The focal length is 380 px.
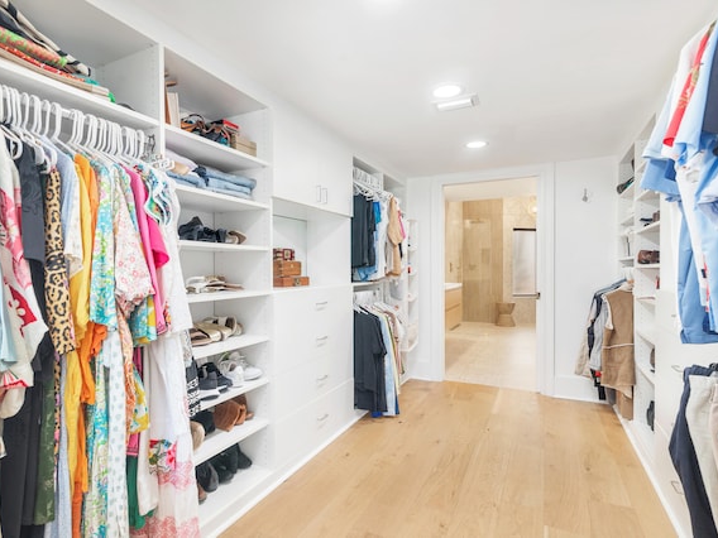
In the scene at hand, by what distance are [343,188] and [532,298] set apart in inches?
231

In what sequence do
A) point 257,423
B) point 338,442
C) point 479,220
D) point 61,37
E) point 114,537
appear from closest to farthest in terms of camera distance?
point 114,537, point 61,37, point 257,423, point 338,442, point 479,220

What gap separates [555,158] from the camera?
338 cm

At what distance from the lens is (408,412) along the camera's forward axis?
318 centimetres

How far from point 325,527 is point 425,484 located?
0.62 metres

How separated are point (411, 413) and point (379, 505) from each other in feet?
4.12

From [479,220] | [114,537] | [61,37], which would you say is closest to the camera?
[114,537]

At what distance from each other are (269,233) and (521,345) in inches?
188

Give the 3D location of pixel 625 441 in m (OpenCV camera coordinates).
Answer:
(1.82, 1.18, 2.62)

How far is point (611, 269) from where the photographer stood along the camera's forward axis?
3368 millimetres

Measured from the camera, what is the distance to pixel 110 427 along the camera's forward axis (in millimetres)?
1178

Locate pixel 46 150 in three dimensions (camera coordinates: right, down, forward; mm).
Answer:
(-918, -347, 1123)

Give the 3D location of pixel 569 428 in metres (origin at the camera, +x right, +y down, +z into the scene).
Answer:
(1.56, 1.18, 2.84)

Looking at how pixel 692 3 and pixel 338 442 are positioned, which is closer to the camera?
pixel 692 3

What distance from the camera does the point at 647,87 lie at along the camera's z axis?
2.00 meters

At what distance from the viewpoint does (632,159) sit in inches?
119

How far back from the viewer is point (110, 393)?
1179 millimetres

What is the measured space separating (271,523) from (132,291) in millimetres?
1317

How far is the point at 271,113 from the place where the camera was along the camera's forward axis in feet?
6.87

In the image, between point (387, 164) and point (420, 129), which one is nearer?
point (420, 129)

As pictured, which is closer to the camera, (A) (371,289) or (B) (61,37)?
(B) (61,37)

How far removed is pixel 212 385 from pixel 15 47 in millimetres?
1434

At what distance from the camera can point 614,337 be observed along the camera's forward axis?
9.37ft
